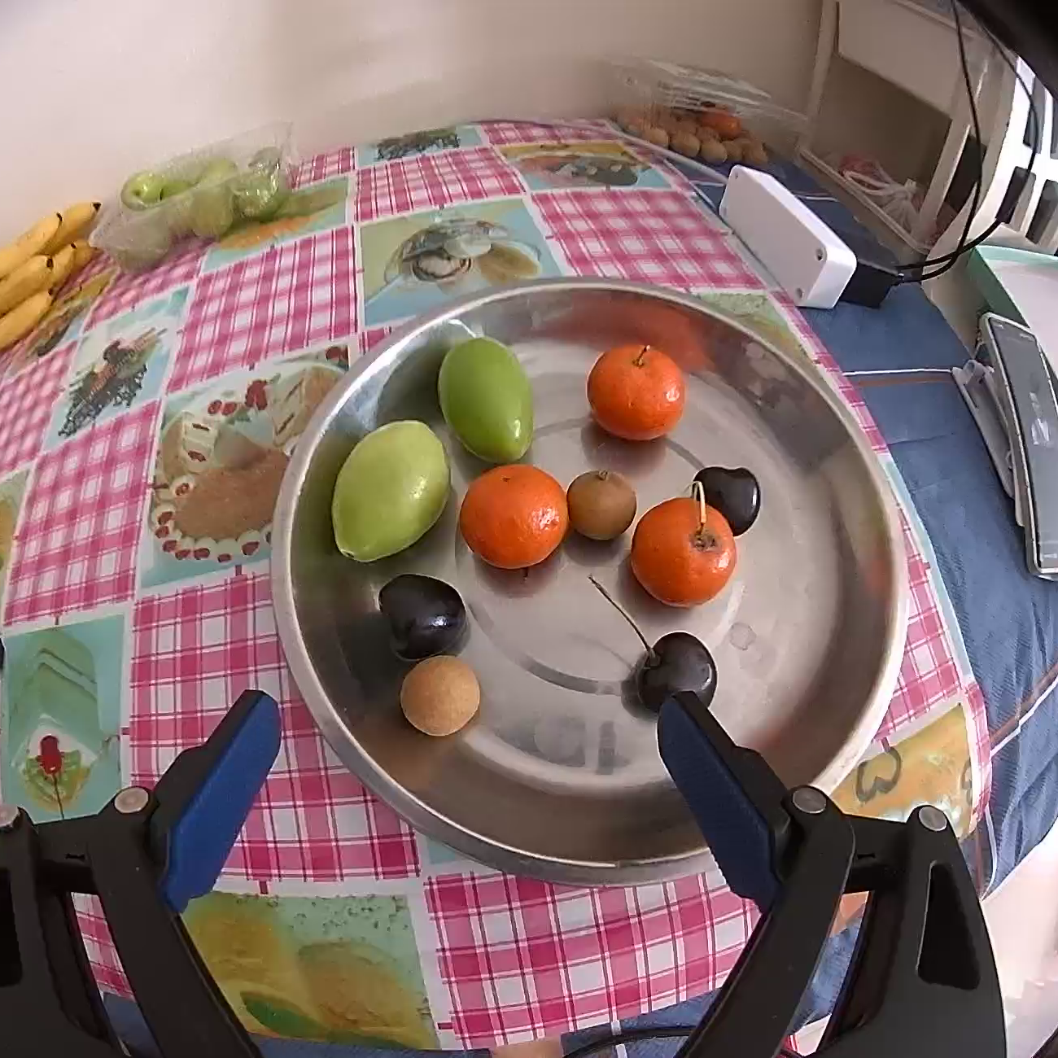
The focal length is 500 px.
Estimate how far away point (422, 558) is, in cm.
18.7
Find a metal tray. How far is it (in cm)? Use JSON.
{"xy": [556, 784], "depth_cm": 15.1}
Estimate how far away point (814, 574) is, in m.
0.163
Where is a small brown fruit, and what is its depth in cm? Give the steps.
Position in the image: (438, 692)
Opposite edges: (412, 723), (469, 666)
Size in pixels = sqrt((469 - 412)**2 + (723 - 666)**2) = 81 px
Real size ~ 2.5 cm
Distance from the camera = focal length * real size / size in pixels = 500 * 2.5 / 81 = 15.4 cm
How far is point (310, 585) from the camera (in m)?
0.162
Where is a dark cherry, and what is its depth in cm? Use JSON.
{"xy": [732, 490], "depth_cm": 16.2}
